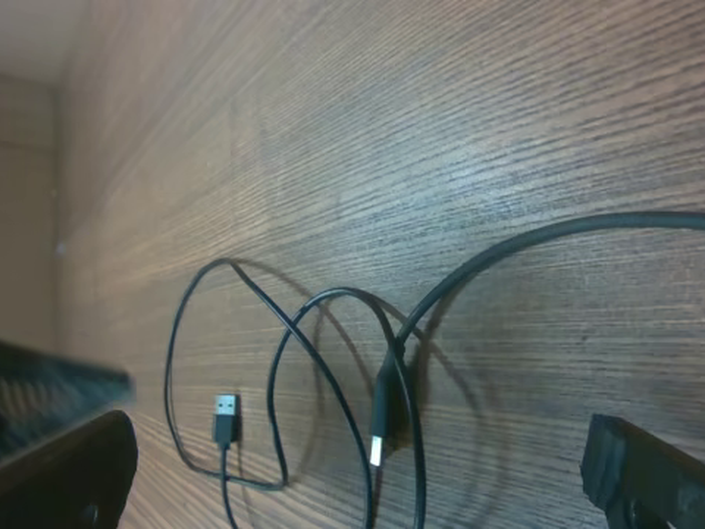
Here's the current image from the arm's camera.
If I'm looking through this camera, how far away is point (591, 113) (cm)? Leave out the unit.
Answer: 13.7
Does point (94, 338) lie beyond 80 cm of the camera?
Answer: Nope.
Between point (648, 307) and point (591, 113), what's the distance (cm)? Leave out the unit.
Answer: 5.8
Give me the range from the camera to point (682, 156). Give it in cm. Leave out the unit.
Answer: 11.9
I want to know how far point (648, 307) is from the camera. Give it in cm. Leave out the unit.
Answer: 12.5
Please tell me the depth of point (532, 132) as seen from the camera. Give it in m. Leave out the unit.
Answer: 0.151
